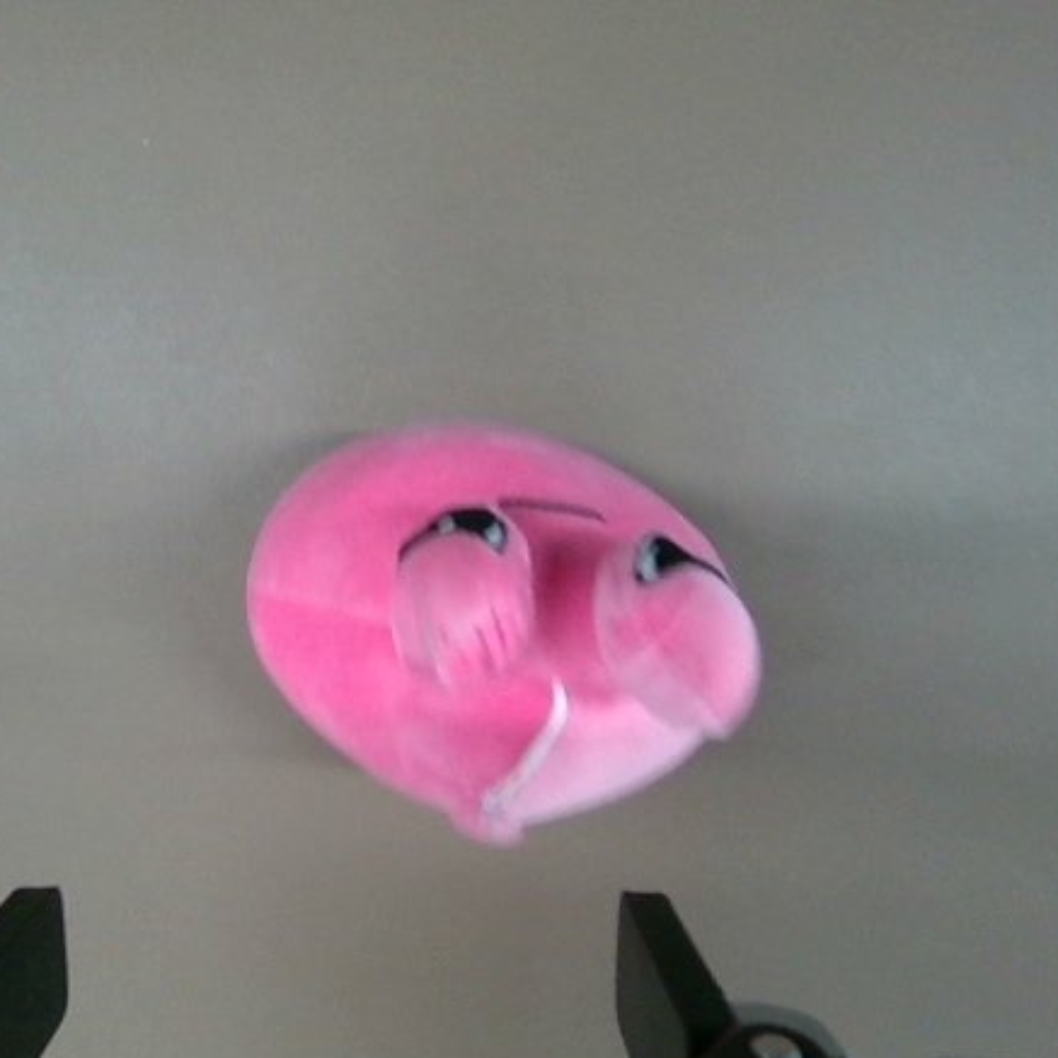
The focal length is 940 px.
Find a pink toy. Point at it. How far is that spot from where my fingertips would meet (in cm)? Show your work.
Where the fingertips would meet: pixel (340, 946), depth ≈ 16.4 cm
Pink toy: pixel (485, 611), depth ≈ 25.2 cm
Forward = object depth - fingertip depth = 25.2 - 16.4 = 8.8 cm
Right of the fingertips ≈ 3.3 cm
Down from the fingertips ≈ -5.7 cm
Distance = √(forward² + right² + down²) = √(8.8² + 3.3² + (-5.7)²) = 11.0 cm
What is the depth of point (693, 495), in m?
0.426
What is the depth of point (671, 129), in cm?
40.2
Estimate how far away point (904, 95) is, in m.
0.401
